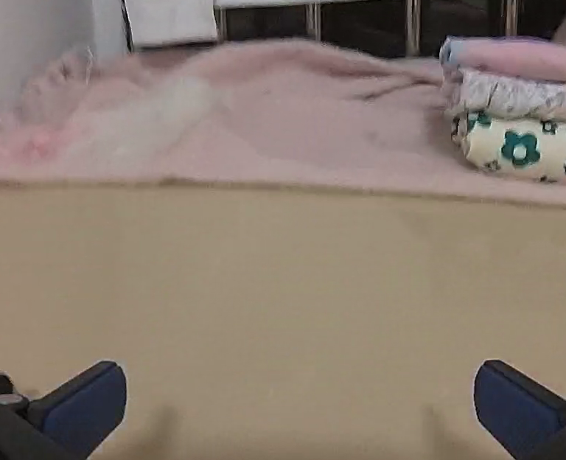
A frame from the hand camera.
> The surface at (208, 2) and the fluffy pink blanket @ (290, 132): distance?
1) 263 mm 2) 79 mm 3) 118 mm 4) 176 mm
1) 263 mm
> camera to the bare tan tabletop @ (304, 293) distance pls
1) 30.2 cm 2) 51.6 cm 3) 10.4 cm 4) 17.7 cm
1) 30.2 cm
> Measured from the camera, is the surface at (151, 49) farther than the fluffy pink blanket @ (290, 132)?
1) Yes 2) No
1) Yes
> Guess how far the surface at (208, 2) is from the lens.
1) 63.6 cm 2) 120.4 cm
1) 63.6 cm
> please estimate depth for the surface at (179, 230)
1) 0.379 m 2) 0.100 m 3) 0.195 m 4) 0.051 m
1) 0.379 m
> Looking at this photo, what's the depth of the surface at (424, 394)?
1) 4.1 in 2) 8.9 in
2) 8.9 in
